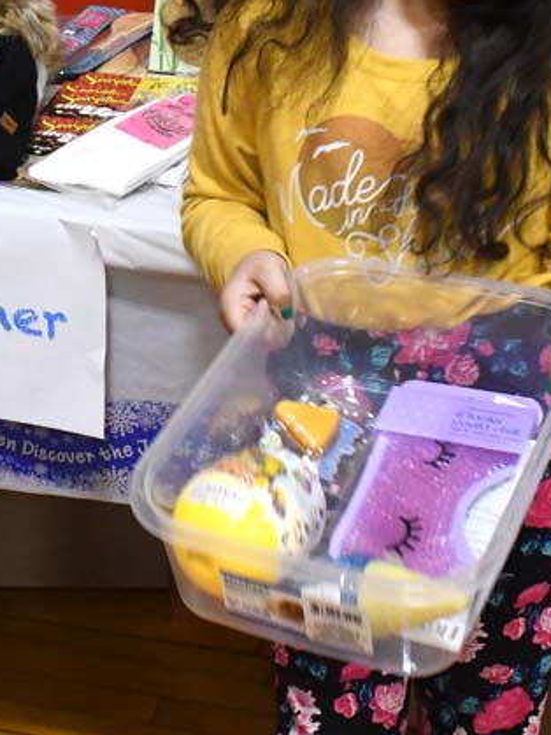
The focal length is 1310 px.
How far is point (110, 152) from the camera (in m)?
1.273
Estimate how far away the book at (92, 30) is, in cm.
156.6
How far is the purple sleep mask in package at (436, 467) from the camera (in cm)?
90.2
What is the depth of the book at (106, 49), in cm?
153.1
